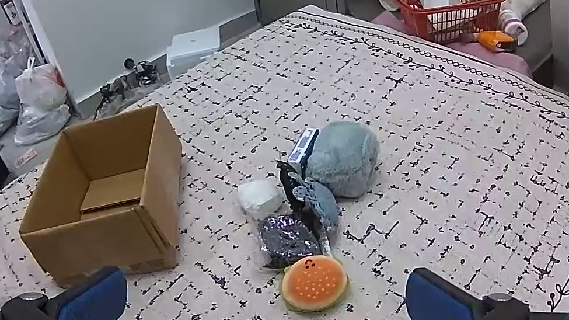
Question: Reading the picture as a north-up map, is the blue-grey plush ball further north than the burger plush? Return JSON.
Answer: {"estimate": "yes"}

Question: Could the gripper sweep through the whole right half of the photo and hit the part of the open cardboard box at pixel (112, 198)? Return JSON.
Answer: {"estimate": "no"}

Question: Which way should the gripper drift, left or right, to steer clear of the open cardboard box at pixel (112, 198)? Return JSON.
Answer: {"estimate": "right"}

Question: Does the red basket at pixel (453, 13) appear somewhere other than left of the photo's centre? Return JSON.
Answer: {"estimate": "yes"}

